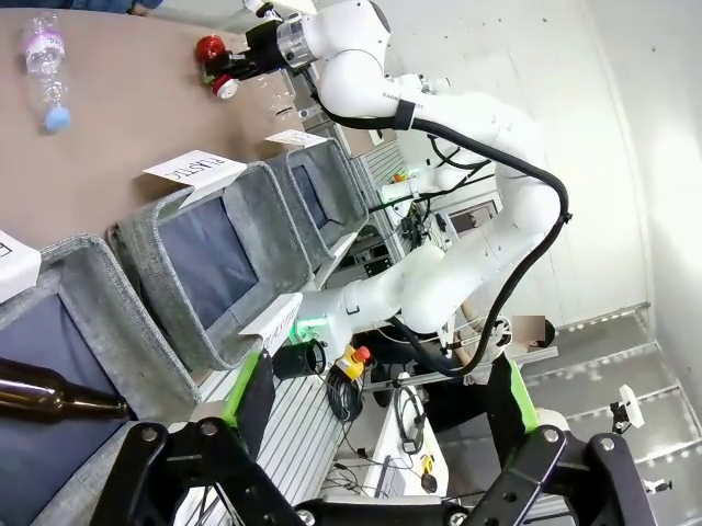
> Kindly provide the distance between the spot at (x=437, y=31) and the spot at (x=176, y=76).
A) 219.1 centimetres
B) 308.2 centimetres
B
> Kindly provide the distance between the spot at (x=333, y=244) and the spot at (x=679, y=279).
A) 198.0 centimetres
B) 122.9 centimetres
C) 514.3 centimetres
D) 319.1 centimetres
D
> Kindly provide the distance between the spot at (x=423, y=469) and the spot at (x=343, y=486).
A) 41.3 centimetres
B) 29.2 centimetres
A
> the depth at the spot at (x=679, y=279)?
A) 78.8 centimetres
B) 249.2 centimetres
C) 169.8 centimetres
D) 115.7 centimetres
B
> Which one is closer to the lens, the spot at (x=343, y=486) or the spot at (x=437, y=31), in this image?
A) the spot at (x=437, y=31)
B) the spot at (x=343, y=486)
B
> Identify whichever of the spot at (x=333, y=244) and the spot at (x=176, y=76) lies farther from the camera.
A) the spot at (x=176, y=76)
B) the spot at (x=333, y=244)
B
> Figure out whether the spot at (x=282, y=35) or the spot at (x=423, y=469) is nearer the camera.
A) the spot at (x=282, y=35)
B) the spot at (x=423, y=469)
A
